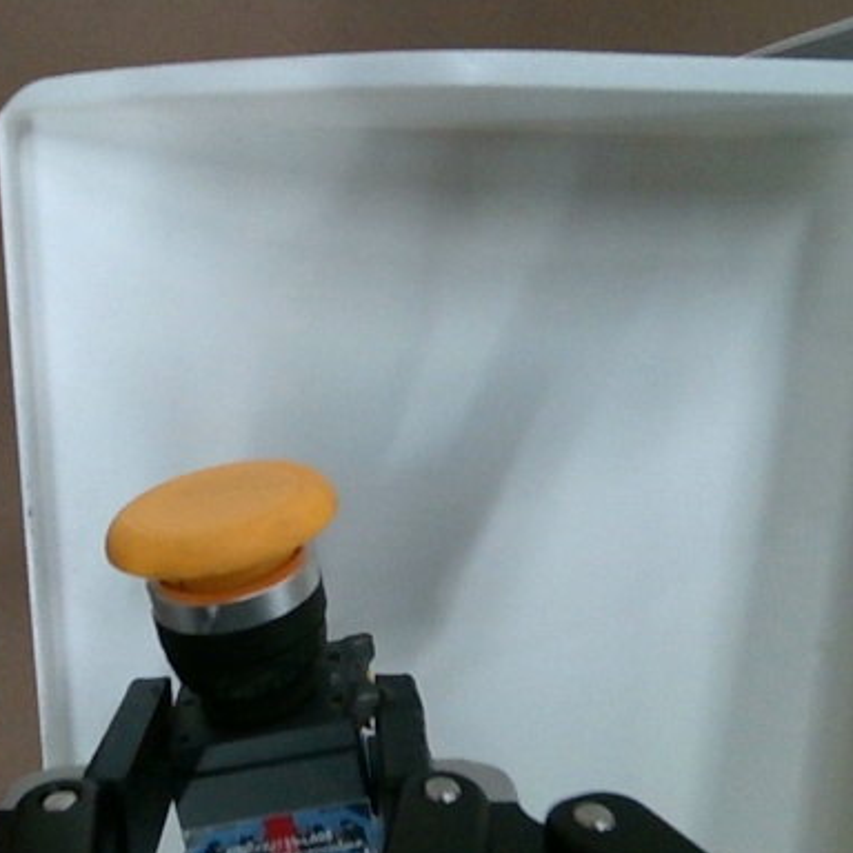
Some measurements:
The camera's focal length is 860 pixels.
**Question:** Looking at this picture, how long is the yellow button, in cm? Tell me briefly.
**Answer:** Approximately 4.0 cm.

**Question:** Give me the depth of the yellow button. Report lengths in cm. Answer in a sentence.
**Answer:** That's 14.1 cm.

